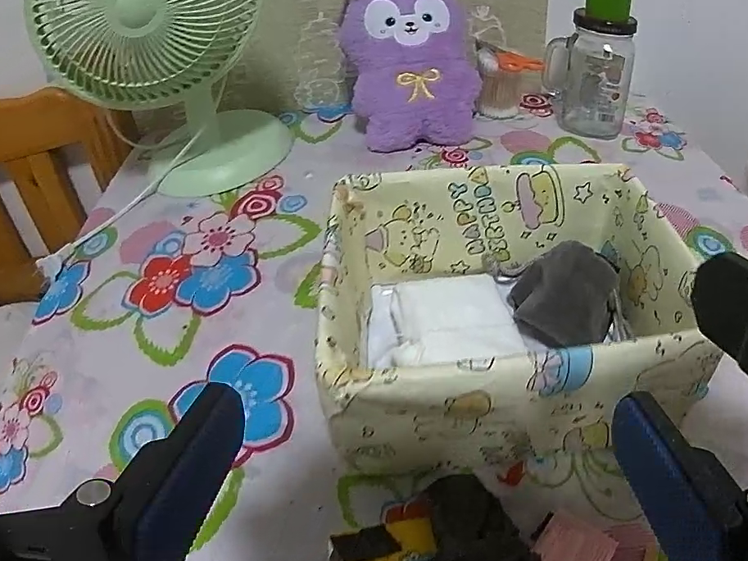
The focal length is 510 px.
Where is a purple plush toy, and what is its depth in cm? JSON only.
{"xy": [402, 31], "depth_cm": 48.4}
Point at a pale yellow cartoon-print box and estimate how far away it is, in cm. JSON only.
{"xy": [416, 223], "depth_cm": 32.4}
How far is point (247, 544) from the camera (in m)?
0.223
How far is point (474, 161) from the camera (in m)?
0.508
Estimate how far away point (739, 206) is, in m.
0.445
